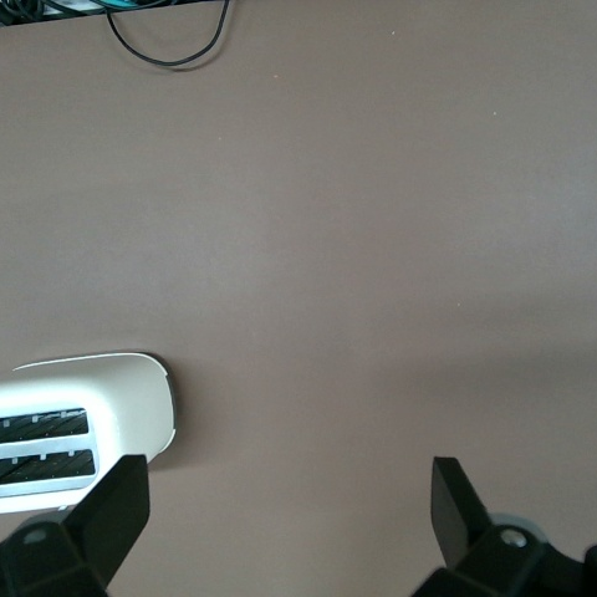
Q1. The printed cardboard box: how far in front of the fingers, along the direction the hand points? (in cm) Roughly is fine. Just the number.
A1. no printed cardboard box in this image

Q2. The toaster located at <44, 430>: left or right of the hand?
A2. left

